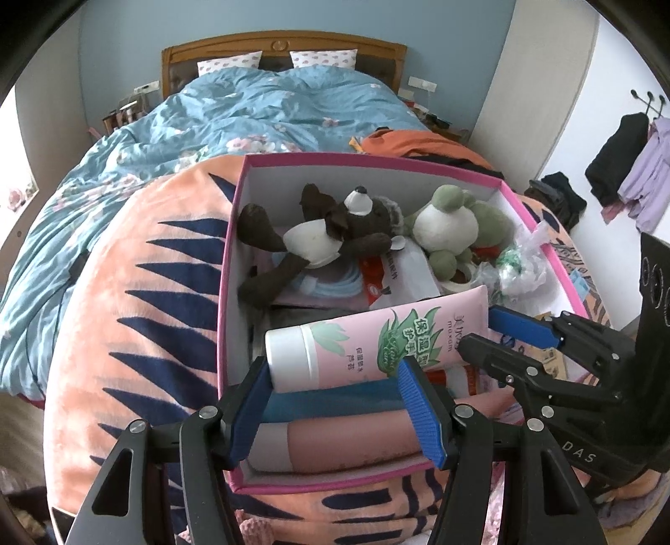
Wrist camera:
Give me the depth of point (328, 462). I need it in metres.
0.108

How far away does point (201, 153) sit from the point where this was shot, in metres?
0.595

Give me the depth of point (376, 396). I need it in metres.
0.153

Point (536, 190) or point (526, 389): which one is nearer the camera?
point (526, 389)

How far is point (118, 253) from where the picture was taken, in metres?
0.243

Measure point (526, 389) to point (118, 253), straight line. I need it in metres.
0.417

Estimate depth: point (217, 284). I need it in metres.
0.241

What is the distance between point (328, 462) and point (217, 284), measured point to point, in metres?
0.200

